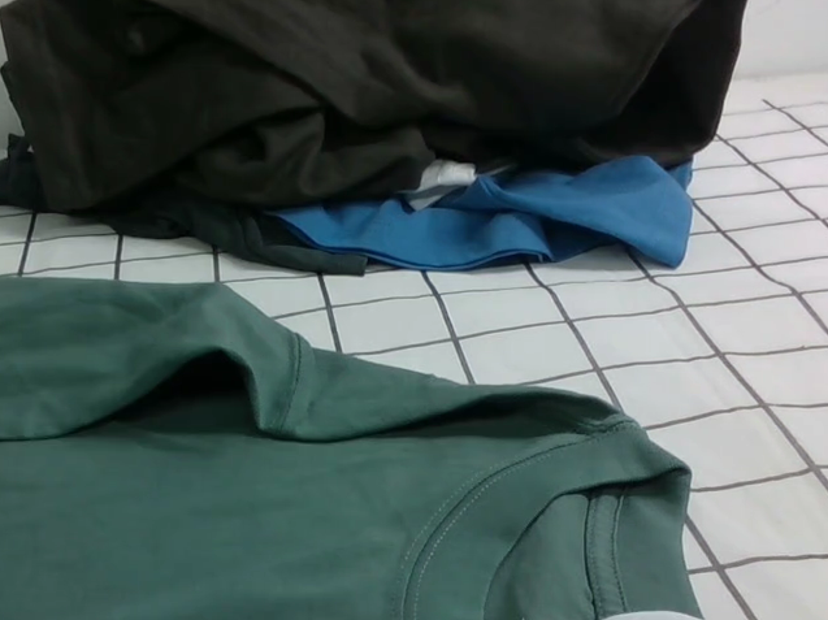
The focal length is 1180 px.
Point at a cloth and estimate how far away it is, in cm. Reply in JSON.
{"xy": [540, 216], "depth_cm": 54.4}
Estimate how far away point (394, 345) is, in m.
0.490
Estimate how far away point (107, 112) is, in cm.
60.8
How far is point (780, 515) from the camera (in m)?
0.376
